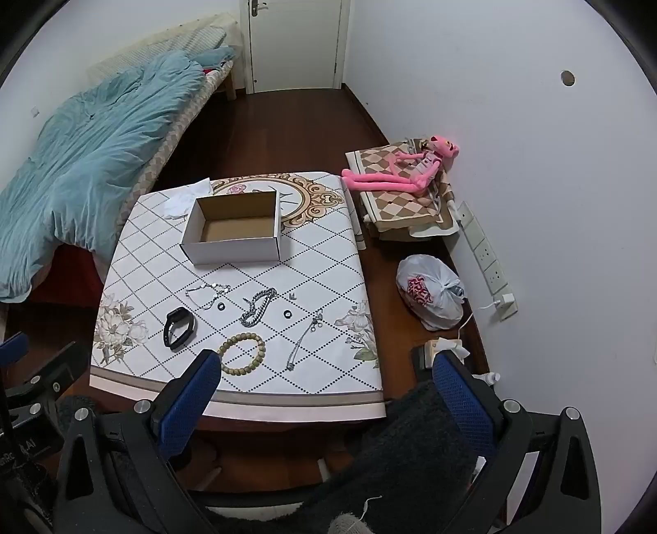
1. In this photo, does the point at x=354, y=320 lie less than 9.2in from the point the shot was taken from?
nope
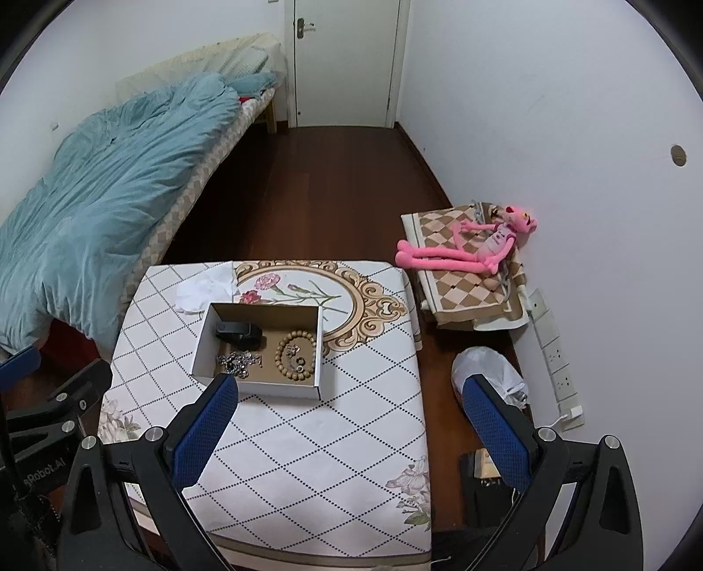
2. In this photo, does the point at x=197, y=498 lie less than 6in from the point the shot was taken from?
nope
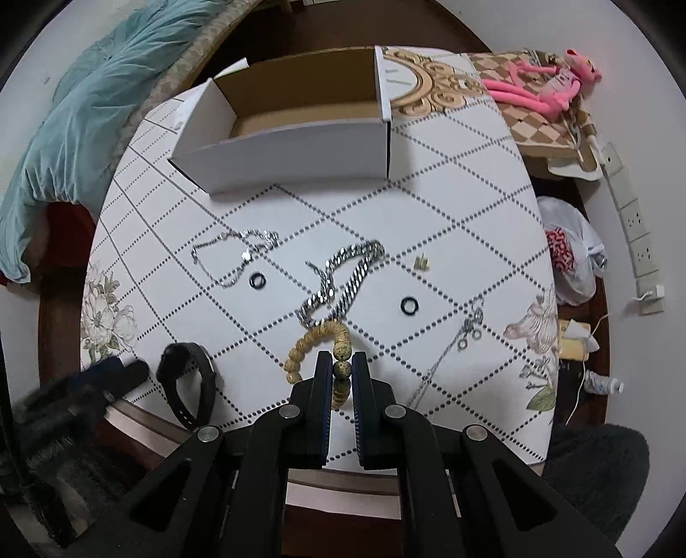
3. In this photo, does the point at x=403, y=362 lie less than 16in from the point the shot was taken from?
yep
